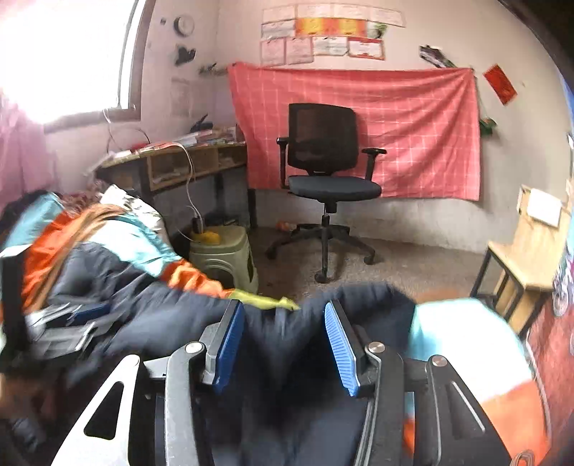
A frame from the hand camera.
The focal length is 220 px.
Prompt: Give the depth of the red checked cloth at [412, 125] relative to the camera.
Response: 45.4 inches.

Prompt: how far away is the surface at [358, 94] from the camera in this shot
Response: 45.5 inches.

Prompt: distance camera the surface at [337, 124]
Response: 47.5 inches.

Prompt: What depth would a depth sensor at the camera report for the surface at [368, 357]?
Response: 2.9 inches.

Prompt: Does the surface at [307, 140] or the surface at [344, 217] sit farther from the camera?
Response: The surface at [344, 217].

Prompt: Identify whichever of the surface at [157, 103] and the surface at [312, 244] lies farther from the camera.
Response: The surface at [312, 244].

